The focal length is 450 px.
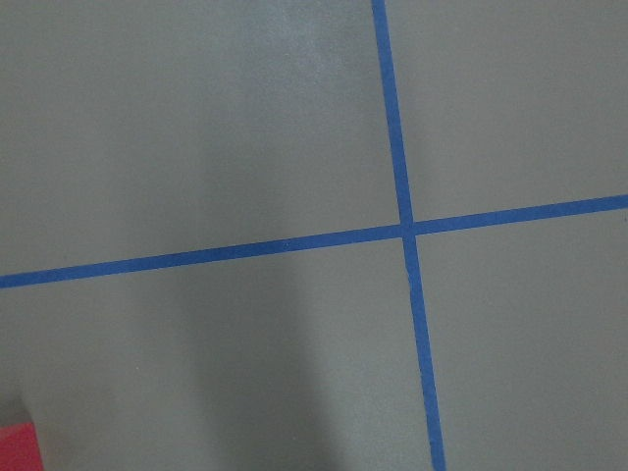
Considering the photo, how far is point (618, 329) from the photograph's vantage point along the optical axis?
33.7cm

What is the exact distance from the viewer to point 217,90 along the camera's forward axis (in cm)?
35.0

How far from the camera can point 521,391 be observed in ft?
1.118

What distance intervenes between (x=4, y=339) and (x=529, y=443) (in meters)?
0.417

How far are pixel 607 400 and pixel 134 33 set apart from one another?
1.502 feet

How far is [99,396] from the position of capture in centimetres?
35.7

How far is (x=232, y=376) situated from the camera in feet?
1.154

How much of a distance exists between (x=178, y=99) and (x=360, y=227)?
6.80 inches

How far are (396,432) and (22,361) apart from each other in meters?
0.301

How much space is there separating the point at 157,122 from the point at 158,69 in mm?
41

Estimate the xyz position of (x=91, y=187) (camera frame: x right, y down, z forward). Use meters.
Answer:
(-0.175, -0.036, 0.356)

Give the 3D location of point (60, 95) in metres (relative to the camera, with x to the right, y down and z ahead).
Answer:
(-0.200, -0.109, 0.357)

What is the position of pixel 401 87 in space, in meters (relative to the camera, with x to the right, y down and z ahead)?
(0.067, -0.111, 0.343)

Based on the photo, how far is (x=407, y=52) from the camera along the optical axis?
343mm

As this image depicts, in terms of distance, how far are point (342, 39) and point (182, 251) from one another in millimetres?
205

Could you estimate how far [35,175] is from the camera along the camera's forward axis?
35.8 centimetres

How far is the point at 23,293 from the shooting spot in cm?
35.9

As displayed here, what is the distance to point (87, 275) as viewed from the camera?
35.7 centimetres
